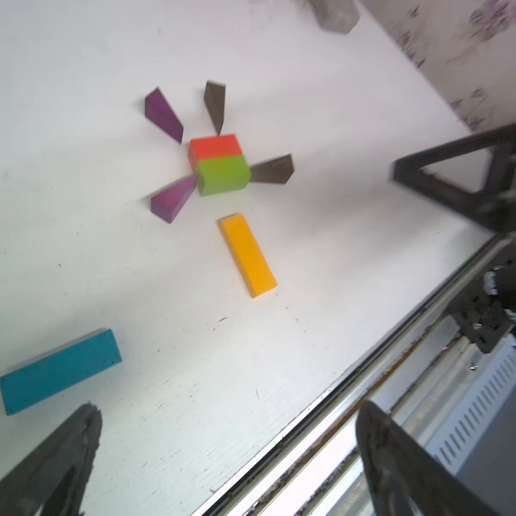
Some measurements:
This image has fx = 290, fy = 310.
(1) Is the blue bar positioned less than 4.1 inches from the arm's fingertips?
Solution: no
